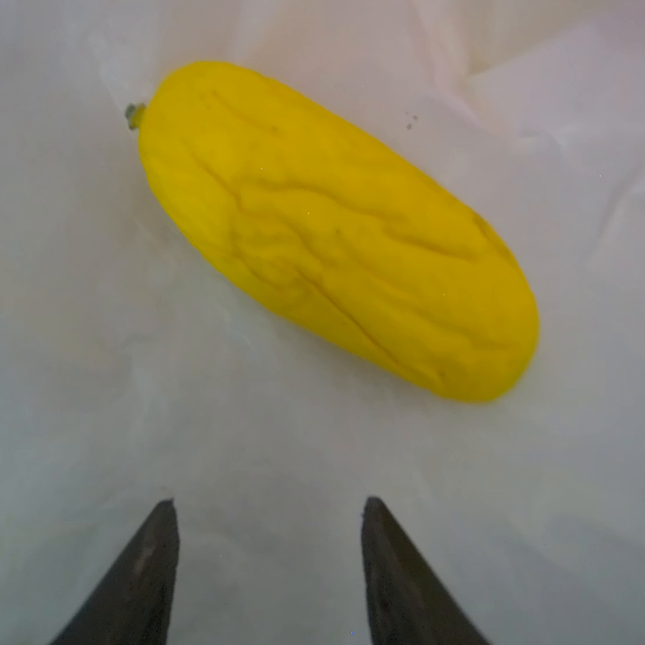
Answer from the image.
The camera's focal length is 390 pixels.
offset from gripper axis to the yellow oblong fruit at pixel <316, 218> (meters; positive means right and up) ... 0.015, 0.059
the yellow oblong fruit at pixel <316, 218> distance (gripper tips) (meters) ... 0.073
